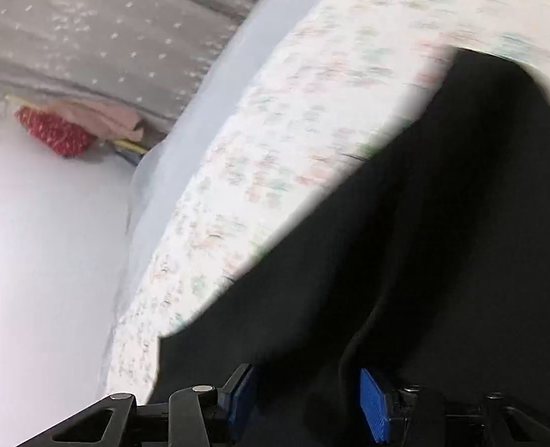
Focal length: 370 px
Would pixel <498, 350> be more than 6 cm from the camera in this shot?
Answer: yes
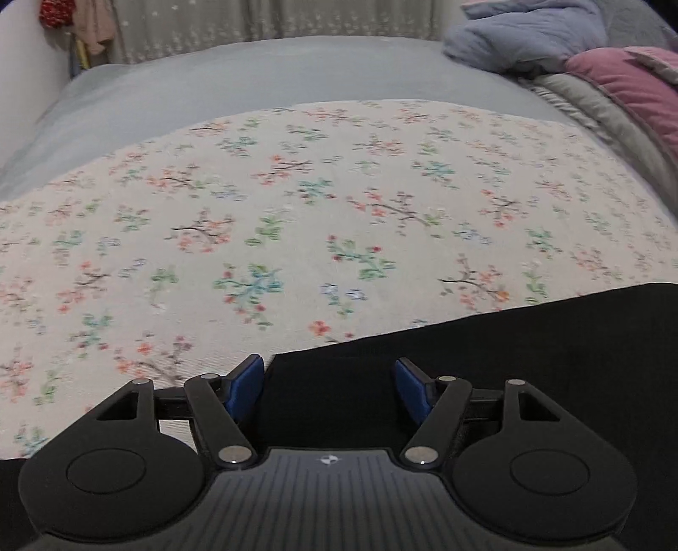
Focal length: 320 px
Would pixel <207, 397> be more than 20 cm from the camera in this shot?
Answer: no
